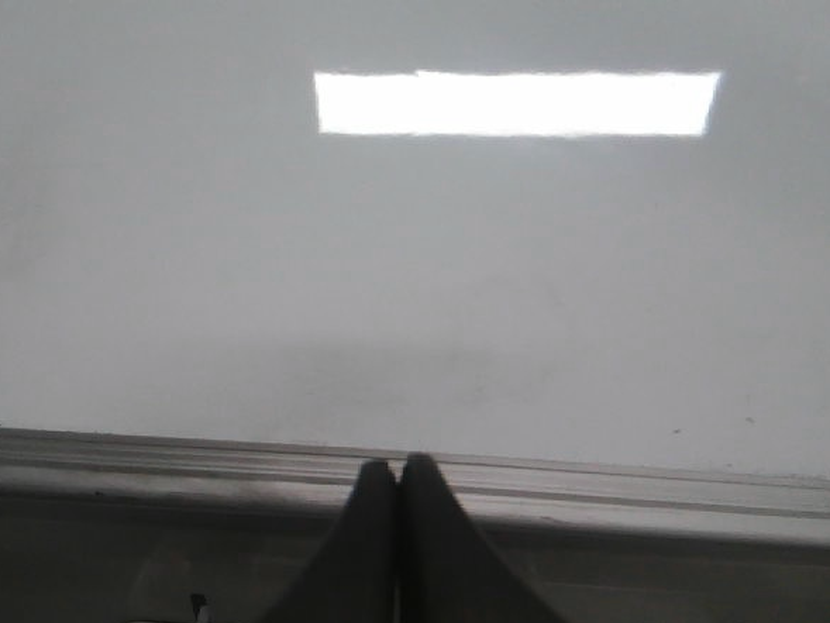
- Checking alignment with the ledge at (x=158, y=465): does the arm go left or right?
(A) left (B) right
- (A)
- How much does the wrist need to advance for the fingertips to be even with the ledge at (x=158, y=465)?
(A) 32.3 centimetres (B) 63.4 centimetres (C) 8.4 centimetres (D) 16.4 centimetres
- (C)
